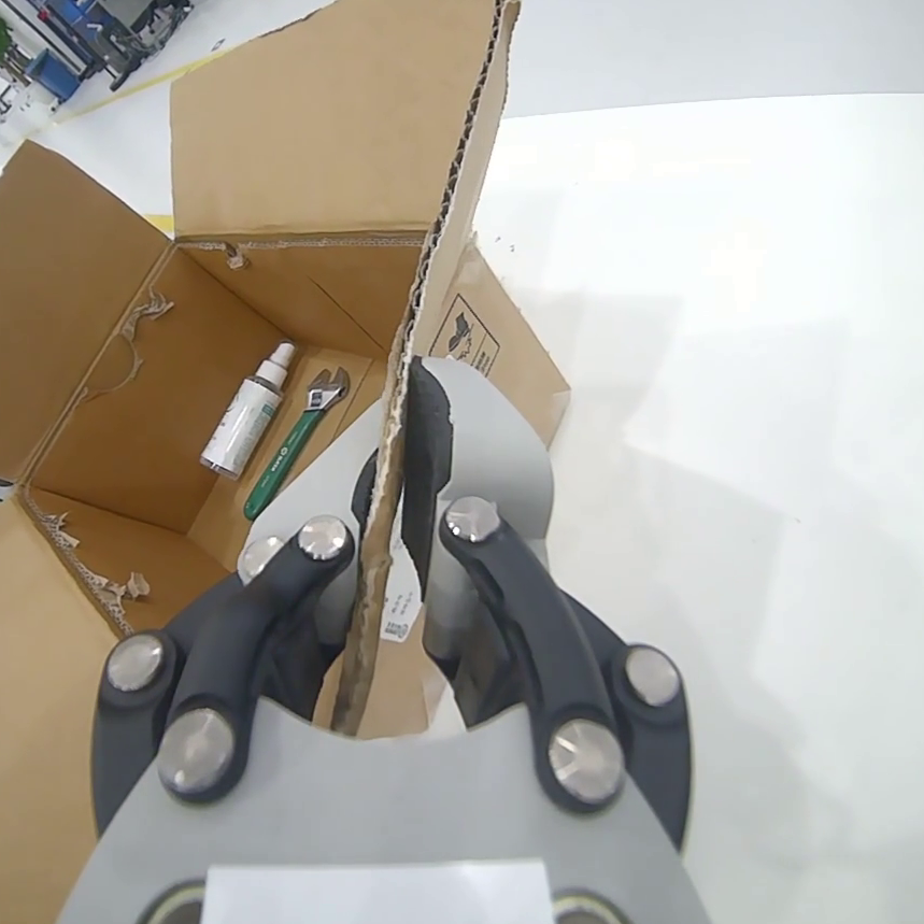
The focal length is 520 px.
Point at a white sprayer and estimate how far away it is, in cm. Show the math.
Position in the image: (247, 414)
Opposite edges: (216, 471), (289, 342)
Span in pixels = sqrt((289 - 216)**2 + (471 - 342)**2) = 148 px
Actual span ~ 12.5 cm
Depth = focal length * actual span / span in pixels = 520 * 12.5 / 148 = 43.9 cm
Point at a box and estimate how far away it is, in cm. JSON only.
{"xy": [100, 434], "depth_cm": 37.6}
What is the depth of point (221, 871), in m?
0.049
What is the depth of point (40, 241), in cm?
34.5
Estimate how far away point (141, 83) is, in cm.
410.8
